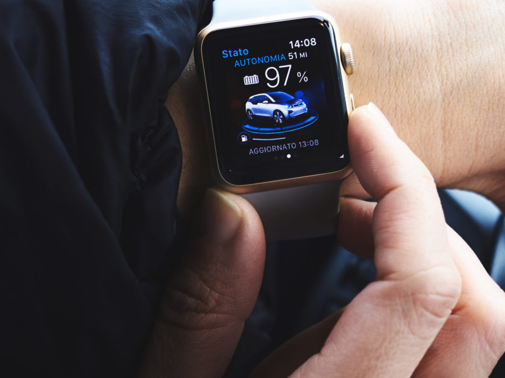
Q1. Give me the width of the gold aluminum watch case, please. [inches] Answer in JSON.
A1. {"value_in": 1.3}

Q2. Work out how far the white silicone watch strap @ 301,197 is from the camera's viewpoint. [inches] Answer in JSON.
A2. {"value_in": 8.3}

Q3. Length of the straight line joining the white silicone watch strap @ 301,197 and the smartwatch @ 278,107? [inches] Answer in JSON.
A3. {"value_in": 0.9}

